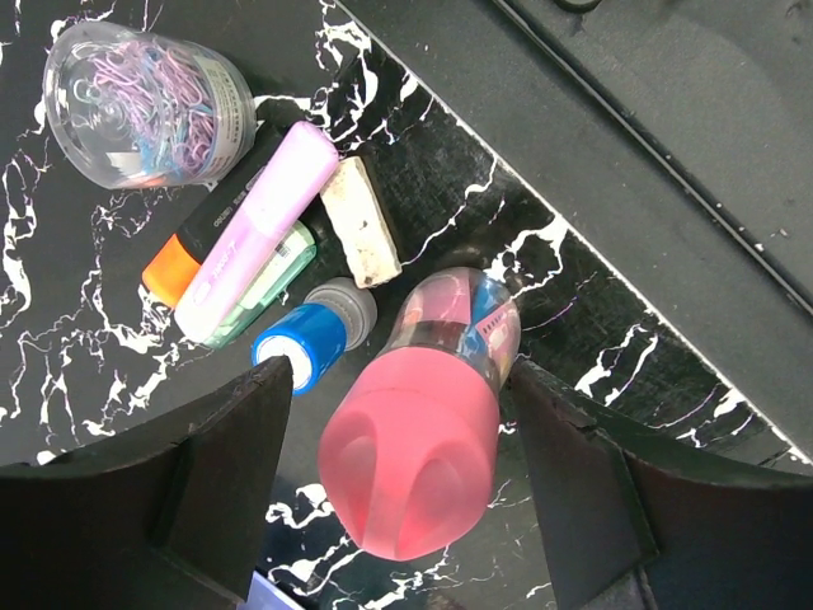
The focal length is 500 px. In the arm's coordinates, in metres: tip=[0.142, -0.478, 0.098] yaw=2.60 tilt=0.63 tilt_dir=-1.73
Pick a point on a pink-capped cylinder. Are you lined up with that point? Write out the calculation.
Pink-capped cylinder: pixel (302, 164)
Going straight down, the gripper lands at: (402, 373)
Offset right in the image ≈ -0.056 m
Offset up in the image ≈ 0.060 m
Image right, in the arm's axes = (cos(yaw), sin(yaw)) = (cos(2.60), sin(2.60)) = (-0.857, 0.516)
Image up, in the arm's axes = (-sin(yaw), cos(yaw)) = (-0.516, -0.857)
Move = offset right × image right + offset up × image up = -0.056 × (-0.857, 0.516) + 0.060 × (-0.516, -0.857) = (0.017, -0.080) m
New position = tip + move = (0.142, -0.478) + (0.017, -0.080) = (0.159, -0.558) m
Distance to move = √(0.017² + (-0.080)²) = 0.082 m
Lined up (within 0.02 m)? 0.082 ≥ 0.02, so no
